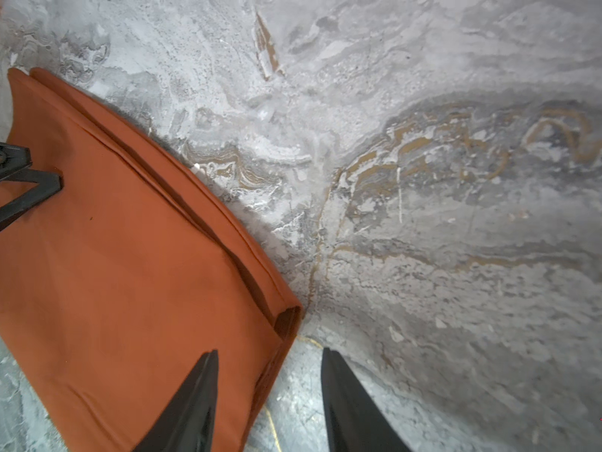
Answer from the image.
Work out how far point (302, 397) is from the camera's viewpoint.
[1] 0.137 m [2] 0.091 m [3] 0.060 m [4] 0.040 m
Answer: 1
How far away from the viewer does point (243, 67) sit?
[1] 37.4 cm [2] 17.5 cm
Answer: 2
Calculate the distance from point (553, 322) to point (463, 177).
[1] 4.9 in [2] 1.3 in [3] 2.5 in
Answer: 3
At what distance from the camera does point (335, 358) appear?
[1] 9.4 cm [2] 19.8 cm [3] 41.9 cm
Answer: 1
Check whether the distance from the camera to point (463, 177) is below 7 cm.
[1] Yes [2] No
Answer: 2
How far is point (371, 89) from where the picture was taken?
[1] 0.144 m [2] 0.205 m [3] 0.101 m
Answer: 1
